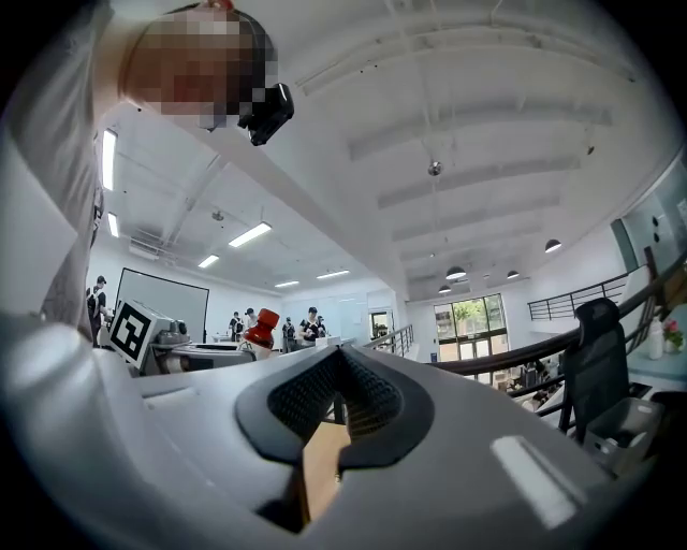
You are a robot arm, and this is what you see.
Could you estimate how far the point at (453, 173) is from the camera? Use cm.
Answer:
Depth: 255.6 centimetres.
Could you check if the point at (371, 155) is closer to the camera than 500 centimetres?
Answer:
yes
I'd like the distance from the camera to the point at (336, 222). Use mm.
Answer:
The point at (336, 222) sits about 1508 millimetres away.
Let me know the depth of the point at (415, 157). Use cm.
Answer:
Depth: 230.1 centimetres.
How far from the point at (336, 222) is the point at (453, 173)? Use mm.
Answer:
About 2865 millimetres apart.
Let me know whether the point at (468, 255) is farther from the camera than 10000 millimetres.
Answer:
no
